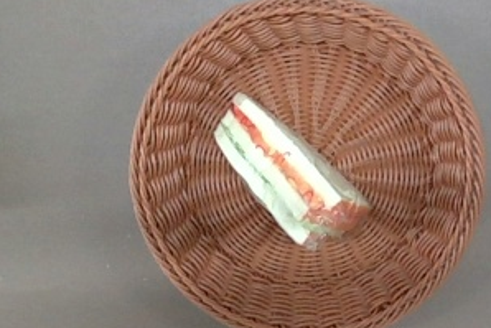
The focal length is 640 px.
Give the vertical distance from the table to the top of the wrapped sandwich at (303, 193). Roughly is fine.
5 inches

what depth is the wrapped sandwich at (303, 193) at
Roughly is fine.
18 inches

